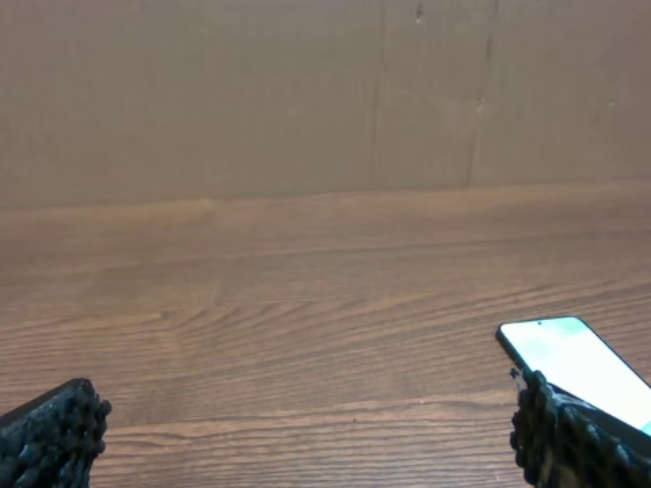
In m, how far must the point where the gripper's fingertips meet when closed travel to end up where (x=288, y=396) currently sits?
0.229

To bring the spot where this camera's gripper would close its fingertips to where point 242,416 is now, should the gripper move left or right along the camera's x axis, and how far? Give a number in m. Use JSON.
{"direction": "left", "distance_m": 0.053}

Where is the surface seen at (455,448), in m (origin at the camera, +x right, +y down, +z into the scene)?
(0.081, 0.129, 0.278)

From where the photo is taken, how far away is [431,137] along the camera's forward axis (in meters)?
0.618

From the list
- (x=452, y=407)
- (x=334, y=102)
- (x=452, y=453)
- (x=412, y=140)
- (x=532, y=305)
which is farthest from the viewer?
(x=412, y=140)

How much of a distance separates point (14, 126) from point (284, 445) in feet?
1.725

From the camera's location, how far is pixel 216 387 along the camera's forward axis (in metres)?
0.317

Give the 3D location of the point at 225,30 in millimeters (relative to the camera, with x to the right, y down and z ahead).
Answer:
(-119, -255, 521)

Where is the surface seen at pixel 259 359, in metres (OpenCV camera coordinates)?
(-0.051, 0.090, 0.341)

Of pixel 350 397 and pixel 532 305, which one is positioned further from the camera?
pixel 532 305

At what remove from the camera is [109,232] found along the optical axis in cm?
52.2

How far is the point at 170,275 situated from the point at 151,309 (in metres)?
0.056

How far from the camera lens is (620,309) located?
0.402 m

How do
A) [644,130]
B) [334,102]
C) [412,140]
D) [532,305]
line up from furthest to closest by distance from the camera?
[644,130]
[412,140]
[334,102]
[532,305]

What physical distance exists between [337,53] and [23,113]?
0.396 m

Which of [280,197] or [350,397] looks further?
[280,197]

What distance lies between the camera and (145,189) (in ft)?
1.957

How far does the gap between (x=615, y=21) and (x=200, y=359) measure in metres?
0.652

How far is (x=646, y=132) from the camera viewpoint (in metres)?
0.659

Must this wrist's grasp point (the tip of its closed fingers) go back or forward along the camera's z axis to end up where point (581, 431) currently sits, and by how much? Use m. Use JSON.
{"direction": "back", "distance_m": 0.020}

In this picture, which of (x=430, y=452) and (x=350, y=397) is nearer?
(x=430, y=452)

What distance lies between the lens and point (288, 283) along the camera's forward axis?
0.434m

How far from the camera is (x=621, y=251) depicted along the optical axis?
1.613ft

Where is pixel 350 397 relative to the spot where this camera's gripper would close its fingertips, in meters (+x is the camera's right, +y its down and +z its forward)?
(0.021, 0.075, 0.216)

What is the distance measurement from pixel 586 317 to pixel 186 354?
34.4 centimetres

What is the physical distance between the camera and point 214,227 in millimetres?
538

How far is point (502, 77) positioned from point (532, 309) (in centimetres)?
34.5
